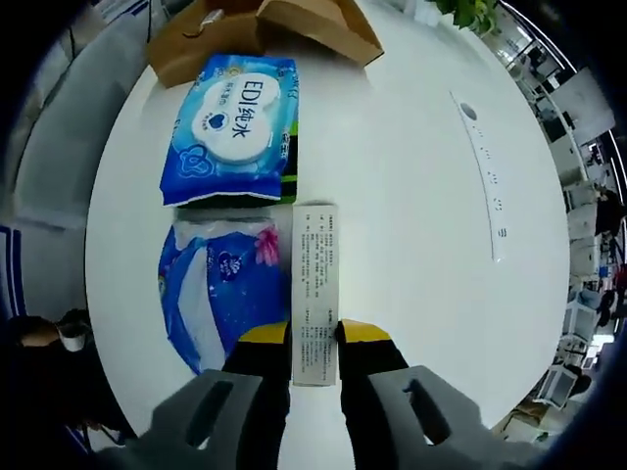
Input: How far is it from point 291,230 over to point 396,143, in centimetres? Reply in plain English.
Output: Straight line: 15.3 cm.
Input: Compute the depth of point 484,161 in camera coordinates. I need it in centimetres. Reply in plain English.
Output: Estimated at 22.4 cm.
Input: How far does point 197,231 lie from the point of view of this shot, in centimetres? Reply in plain English.
Output: Maybe 13.1 cm.
Input: From the camera's point of view, how much farther is point 396,143 than point 151,275, in centimetres? Reply in plain English.
Output: The gap is 4.5 cm.
